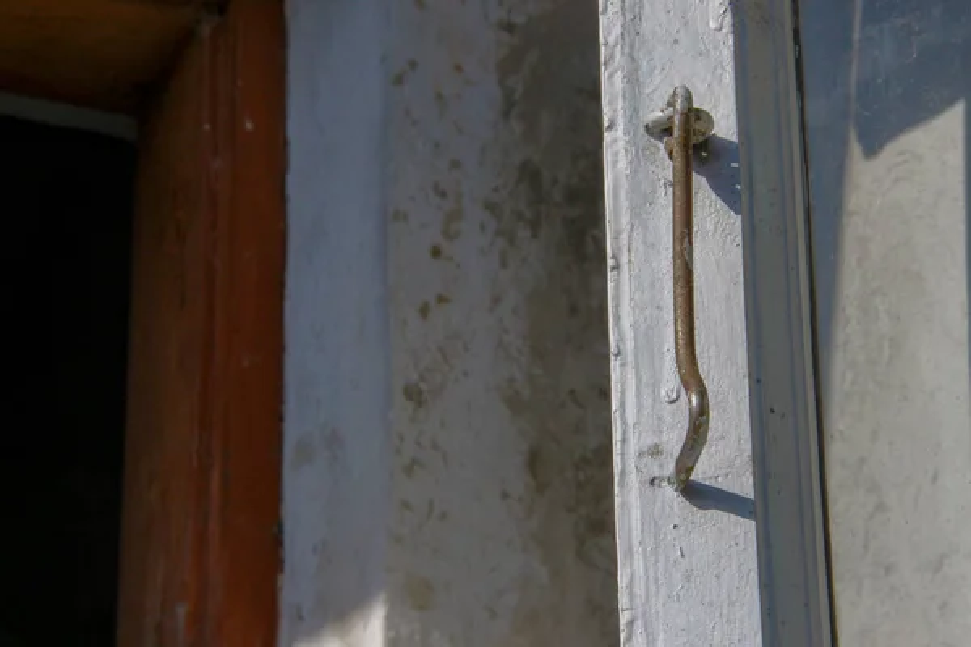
Prompt: Looking at this photo, what's the depth of the rusty metal latch at (683, 270)?
Response: The rusty metal latch at (683, 270) is at a depth of 694 mm.

Prompt: Quick one: depth of pixel (398, 131)?
Response: Pixel (398, 131) sits 879 mm from the camera.

Prompt: which is deeper pixel (709, 474) or pixel (465, 191)
Response: Between pixel (709, 474) and pixel (465, 191), the one lying at greater depth is pixel (465, 191).

Prompt: the camera and pixel (863, 181) less than 300 mm apart? Write 1 for yes and 0 for no.
Response: 0

